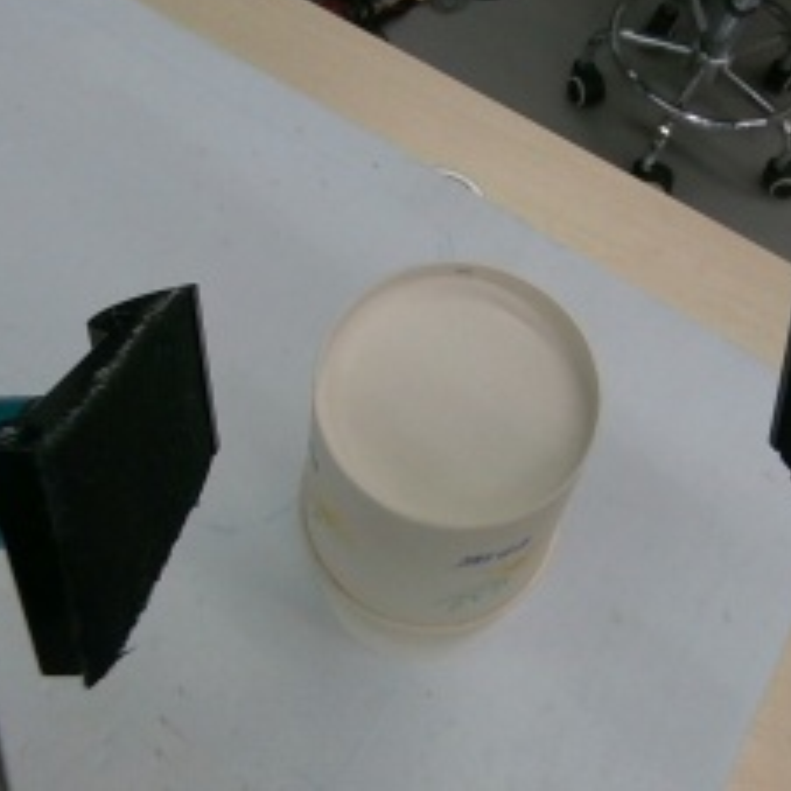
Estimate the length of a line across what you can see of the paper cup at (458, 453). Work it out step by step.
Real size ≈ 4.8 cm
Edges: (313, 396), (567, 496)
Size in pixels = sqrt((567 - 313)^2 + (496 - 396)^2) = 273 px
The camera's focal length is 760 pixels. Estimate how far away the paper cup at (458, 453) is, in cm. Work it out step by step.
Distance = focal length * real size / size in pixels = 760 * 4.8 / 273 = 13.4 cm
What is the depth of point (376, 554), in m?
0.153
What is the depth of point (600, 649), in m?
0.292
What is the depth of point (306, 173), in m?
0.375
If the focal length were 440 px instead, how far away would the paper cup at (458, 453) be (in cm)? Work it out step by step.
Distance = focal length * real size / size in pixels = 440 * 4.8 / 273 = 7.7 cm
